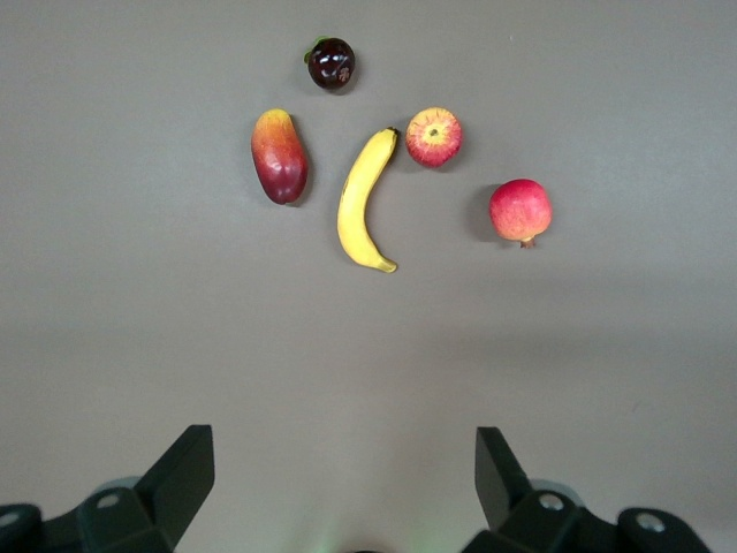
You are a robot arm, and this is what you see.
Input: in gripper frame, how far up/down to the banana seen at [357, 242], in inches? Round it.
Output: It's 3 in up in the gripper's frame.
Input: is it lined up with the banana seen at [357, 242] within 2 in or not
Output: nope
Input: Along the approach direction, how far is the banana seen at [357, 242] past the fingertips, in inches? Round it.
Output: Roughly 17 in ahead of the tips.
